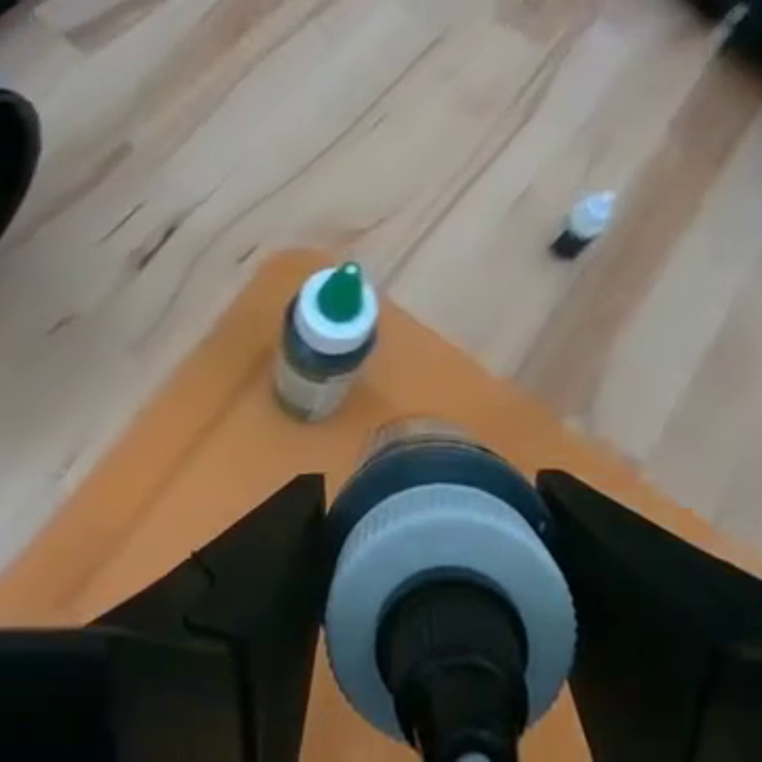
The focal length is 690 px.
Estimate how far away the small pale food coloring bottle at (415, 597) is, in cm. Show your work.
Actual size ≈ 2.8 cm
Edges: (327, 597), (572, 597)
Apparent size = 572 − 327 = 245 px
Depth = focal length × actual size ÷ apparent size = 690 × 2.8 ÷ 245 = 7.9 cm
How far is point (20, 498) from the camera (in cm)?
28.5
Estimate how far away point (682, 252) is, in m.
0.391
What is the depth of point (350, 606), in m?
0.077
